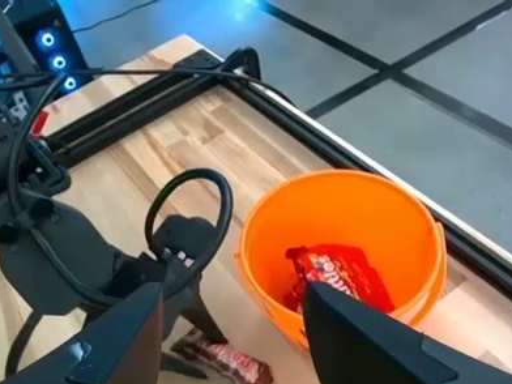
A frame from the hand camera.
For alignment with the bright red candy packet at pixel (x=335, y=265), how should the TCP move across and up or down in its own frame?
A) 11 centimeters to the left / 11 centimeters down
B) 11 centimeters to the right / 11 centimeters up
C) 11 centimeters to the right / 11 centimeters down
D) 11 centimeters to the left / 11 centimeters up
C) 11 centimeters to the right / 11 centimeters down
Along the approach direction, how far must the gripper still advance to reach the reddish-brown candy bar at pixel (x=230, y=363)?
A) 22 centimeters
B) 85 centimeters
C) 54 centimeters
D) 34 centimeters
A) 22 centimeters
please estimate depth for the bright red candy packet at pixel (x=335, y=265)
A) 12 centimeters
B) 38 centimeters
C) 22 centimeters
B) 38 centimeters
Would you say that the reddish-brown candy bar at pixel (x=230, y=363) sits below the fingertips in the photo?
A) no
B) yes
B) yes
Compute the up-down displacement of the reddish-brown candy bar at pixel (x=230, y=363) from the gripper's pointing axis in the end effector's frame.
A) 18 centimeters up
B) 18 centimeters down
B) 18 centimeters down
